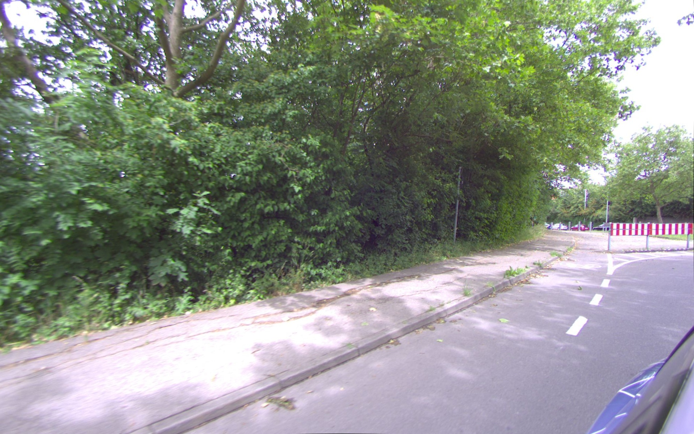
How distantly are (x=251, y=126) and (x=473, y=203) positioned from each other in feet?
30.0

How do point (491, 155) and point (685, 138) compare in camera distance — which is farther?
point (685, 138)

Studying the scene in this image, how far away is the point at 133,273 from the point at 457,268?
636cm

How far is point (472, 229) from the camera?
13.1 metres

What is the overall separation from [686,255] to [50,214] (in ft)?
60.9

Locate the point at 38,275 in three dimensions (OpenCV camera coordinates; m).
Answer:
(-3.42, 0.68, 4.04)

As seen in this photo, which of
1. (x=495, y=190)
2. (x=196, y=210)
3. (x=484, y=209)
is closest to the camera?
(x=196, y=210)

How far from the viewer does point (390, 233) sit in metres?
9.40

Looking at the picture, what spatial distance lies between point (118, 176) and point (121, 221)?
134 centimetres

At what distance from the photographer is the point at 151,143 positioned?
474 centimetres

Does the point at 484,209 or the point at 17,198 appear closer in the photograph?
the point at 17,198

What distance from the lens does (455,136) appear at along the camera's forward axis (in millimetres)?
11931

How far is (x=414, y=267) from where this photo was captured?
27.0 ft

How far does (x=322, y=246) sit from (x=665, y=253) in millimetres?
14689

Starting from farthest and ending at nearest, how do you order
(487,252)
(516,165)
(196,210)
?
1. (516,165)
2. (487,252)
3. (196,210)

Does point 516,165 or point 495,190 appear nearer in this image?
point 495,190

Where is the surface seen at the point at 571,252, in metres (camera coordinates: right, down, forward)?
(9.05, 1.50, 14.18)

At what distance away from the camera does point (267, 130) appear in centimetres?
610

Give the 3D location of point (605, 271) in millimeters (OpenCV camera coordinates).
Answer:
(6758, 1441, 9230)

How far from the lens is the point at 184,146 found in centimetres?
506

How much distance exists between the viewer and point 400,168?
9.60 meters

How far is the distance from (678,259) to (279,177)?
543 inches

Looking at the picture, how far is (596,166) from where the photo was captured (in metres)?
30.9
